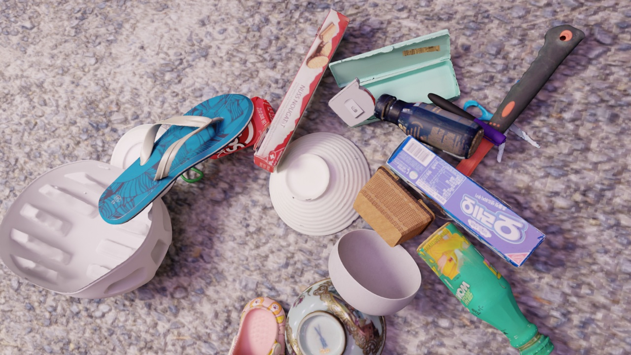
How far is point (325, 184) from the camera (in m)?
0.695
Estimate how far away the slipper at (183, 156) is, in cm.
70.9
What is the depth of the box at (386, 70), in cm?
71.1
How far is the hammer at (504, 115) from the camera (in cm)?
66.9
